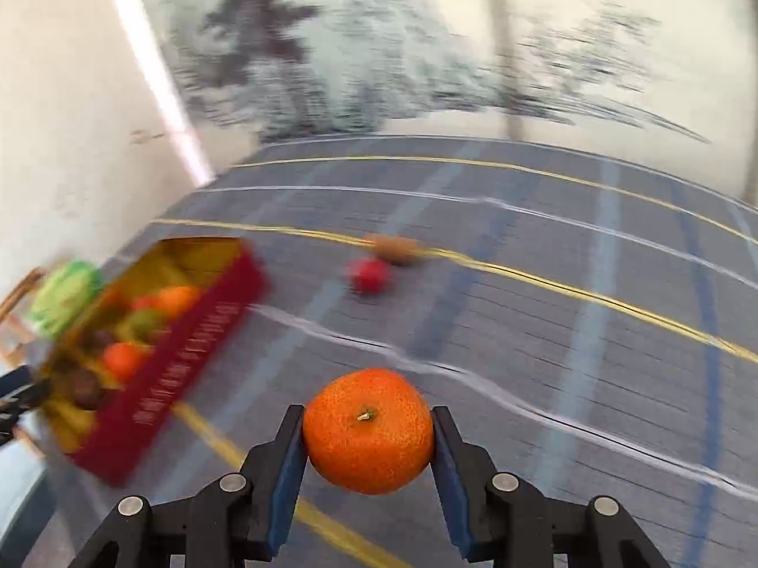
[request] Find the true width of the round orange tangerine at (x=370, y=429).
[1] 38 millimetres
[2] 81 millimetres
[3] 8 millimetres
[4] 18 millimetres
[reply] [1] 38 millimetres
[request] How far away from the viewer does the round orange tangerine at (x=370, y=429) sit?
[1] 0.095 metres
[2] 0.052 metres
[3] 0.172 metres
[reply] [1] 0.095 metres
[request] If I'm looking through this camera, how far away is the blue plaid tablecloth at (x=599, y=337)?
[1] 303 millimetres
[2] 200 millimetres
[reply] [2] 200 millimetres
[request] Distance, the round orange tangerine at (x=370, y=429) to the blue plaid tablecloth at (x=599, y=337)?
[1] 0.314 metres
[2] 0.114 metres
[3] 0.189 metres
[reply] [3] 0.189 metres
